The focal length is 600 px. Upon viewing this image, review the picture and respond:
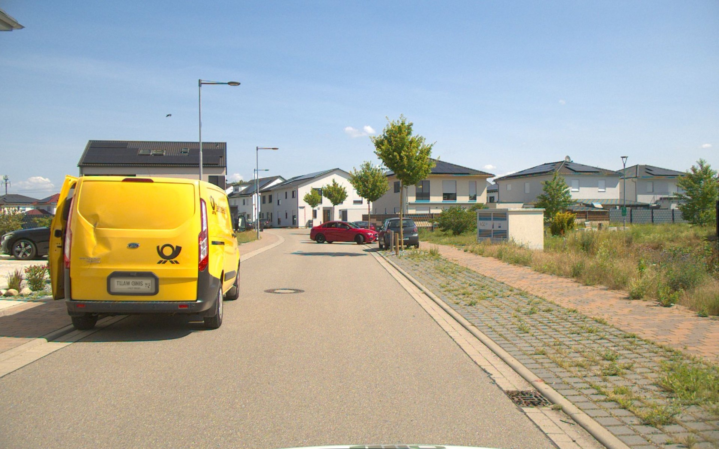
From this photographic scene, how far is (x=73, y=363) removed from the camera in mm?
6488

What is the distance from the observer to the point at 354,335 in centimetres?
812

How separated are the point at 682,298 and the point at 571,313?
2191mm

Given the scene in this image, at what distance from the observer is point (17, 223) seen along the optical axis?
78.3ft

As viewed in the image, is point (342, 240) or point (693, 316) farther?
point (342, 240)

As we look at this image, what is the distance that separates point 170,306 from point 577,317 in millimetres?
5837

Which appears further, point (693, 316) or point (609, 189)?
point (609, 189)

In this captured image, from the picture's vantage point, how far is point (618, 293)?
11286 mm

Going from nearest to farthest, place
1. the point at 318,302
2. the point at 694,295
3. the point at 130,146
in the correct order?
the point at 694,295
the point at 318,302
the point at 130,146

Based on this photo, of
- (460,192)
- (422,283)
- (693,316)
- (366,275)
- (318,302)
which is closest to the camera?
(693,316)

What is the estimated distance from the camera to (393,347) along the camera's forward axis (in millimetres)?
7362

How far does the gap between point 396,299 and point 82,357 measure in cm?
628

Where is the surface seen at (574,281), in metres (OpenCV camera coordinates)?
(4.66, 1.28, 13.50)

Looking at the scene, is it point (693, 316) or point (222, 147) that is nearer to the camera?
point (693, 316)

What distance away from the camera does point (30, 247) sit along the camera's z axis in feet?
61.5

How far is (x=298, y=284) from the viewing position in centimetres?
1421

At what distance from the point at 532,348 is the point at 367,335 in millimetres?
2158

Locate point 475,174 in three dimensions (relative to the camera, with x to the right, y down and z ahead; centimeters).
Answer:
(1221, -492, 6697)

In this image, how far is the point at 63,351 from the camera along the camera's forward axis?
277 inches

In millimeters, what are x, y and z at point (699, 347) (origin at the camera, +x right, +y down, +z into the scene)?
(3805, 1372, 6888)

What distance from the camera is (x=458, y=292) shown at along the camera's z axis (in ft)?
40.2

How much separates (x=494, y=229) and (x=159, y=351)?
80.2ft

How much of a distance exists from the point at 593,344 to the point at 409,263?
12868 millimetres
